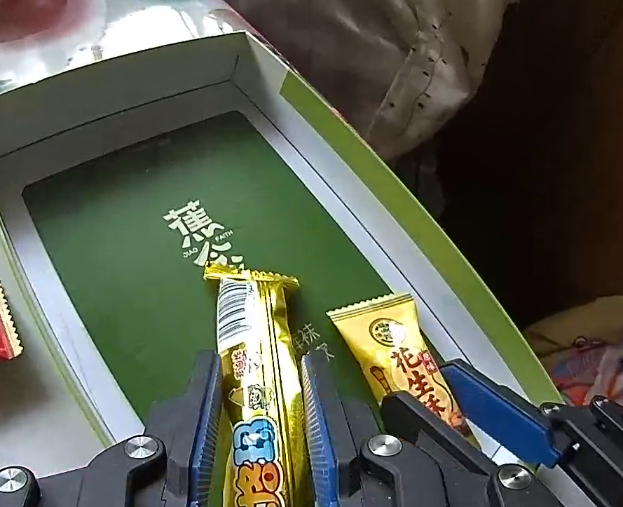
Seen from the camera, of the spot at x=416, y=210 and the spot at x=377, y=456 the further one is the spot at x=416, y=210.
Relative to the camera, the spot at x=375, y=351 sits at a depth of 16.0cm.
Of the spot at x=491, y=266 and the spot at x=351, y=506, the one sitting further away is the spot at x=491, y=266.
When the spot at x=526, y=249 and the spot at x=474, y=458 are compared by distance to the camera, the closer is the spot at x=474, y=458.
